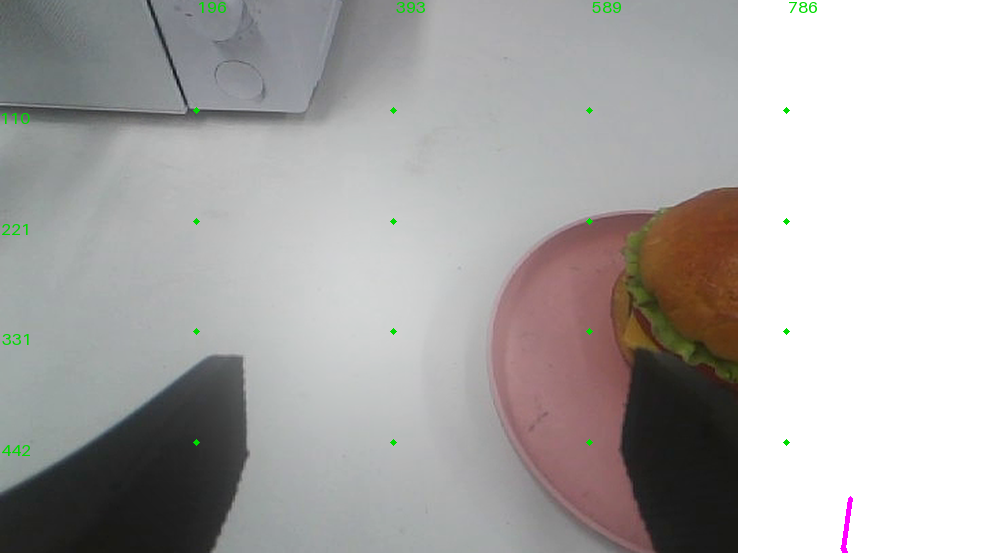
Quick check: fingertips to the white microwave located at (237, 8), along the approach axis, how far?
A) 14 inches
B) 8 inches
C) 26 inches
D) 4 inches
A
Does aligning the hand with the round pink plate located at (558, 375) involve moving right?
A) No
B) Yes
B
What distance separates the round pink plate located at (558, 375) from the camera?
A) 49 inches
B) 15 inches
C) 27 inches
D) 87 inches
B
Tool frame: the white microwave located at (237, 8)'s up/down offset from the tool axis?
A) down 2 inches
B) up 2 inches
B
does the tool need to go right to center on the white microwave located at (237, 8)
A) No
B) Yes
A
